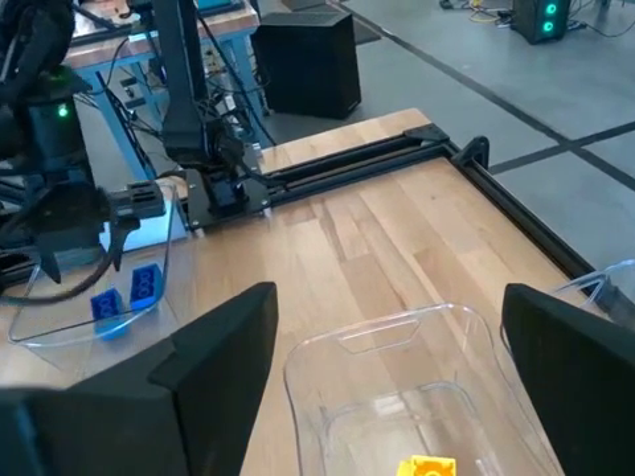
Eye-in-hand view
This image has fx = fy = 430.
Prompt: Is the spot at pixel (70, 29) nearer the camera than the spot at pixel (262, 107) is?
Response: yep

Prompt: Is the spot at pixel (566, 126) more distant from the camera than 100 centimeters?
Response: yep

Prompt: Farther one, the spot at pixel (511, 315) or the spot at pixel (212, 132)? Tell me briefly.
Response: The spot at pixel (212, 132) is the farther one.

Prompt: Where along the depth axis is the spot at pixel (68, 312), counting from the camera? Report lengths in cm. Tell me briefly.
Response: Close to 58.9 centimeters.

